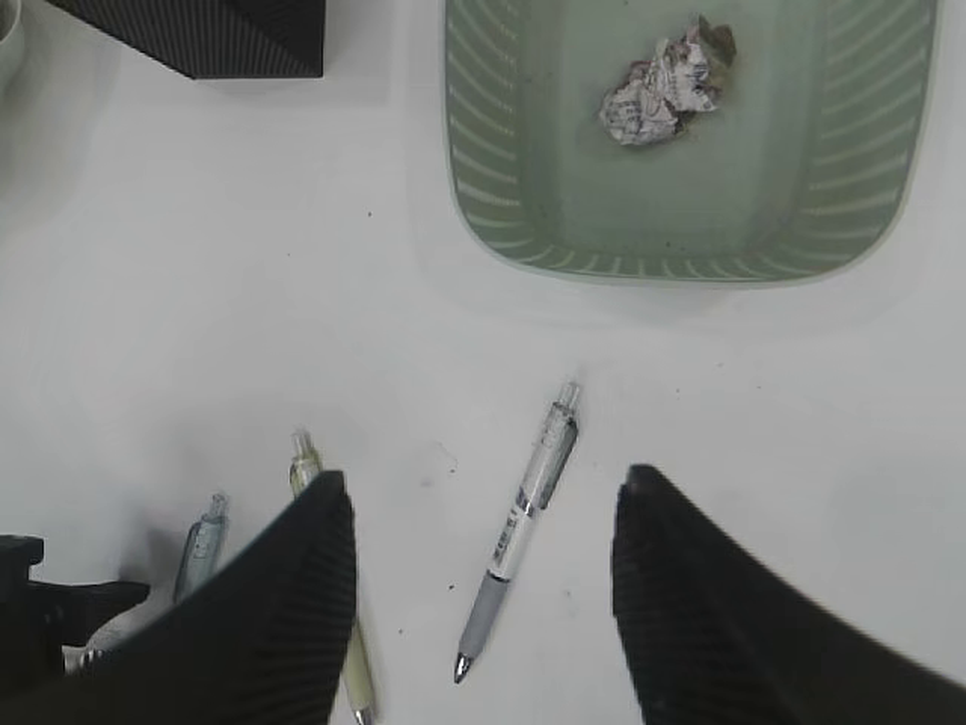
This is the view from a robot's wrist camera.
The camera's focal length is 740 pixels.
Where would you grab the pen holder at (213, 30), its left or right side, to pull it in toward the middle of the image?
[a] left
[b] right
[b]
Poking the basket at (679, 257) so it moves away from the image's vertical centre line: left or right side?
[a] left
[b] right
[a]
